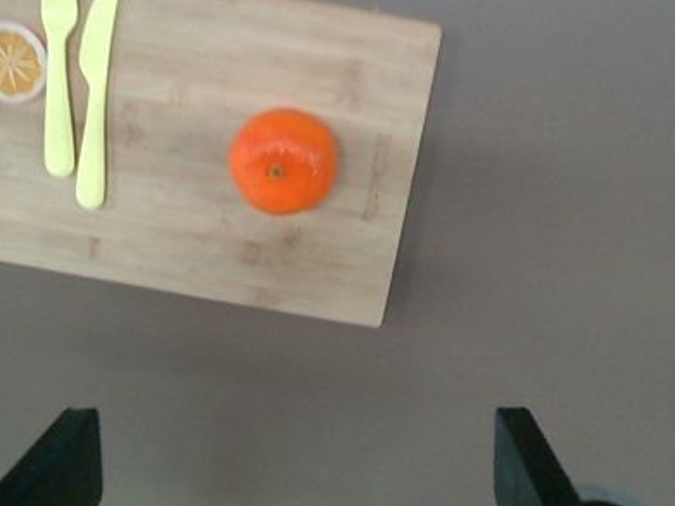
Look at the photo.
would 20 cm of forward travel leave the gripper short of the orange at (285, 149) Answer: yes
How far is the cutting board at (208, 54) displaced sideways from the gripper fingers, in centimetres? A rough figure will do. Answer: left by 9
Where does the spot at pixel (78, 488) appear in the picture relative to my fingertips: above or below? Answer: below
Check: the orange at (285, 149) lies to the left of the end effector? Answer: yes
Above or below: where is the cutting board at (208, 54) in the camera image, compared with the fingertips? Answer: above
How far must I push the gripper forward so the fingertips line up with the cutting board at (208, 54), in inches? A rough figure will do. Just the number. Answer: 13
